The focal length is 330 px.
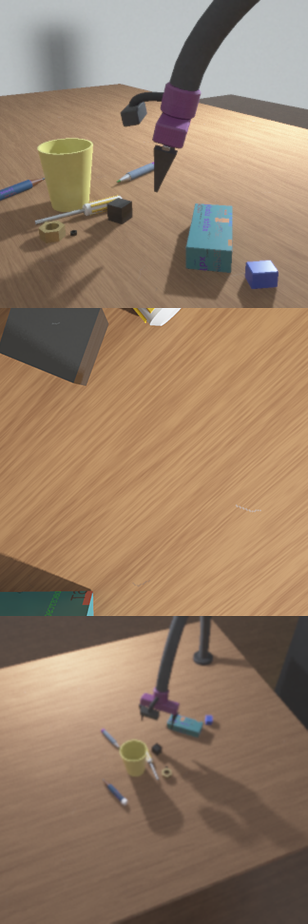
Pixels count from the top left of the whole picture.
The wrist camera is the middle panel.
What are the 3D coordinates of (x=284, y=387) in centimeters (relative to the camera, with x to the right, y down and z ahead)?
(5.9, -3.3, 14.9)

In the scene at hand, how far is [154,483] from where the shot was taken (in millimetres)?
155

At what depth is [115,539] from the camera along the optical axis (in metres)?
0.159

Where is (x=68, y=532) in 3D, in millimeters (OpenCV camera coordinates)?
(-41, 34, 158)

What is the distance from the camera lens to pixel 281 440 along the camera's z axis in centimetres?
15.3

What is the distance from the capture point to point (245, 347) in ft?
0.475

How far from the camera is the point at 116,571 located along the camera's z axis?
16.3cm

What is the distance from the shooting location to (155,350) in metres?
0.143

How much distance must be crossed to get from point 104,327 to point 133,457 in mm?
57

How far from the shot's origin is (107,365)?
0.472 ft

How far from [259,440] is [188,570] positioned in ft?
0.236

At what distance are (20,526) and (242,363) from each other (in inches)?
5.00

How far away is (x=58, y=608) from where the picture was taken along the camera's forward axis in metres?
0.150

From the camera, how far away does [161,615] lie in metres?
0.168

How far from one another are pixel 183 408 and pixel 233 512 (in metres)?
0.055

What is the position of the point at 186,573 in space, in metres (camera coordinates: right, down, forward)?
(0.016, 0.055, 0.164)
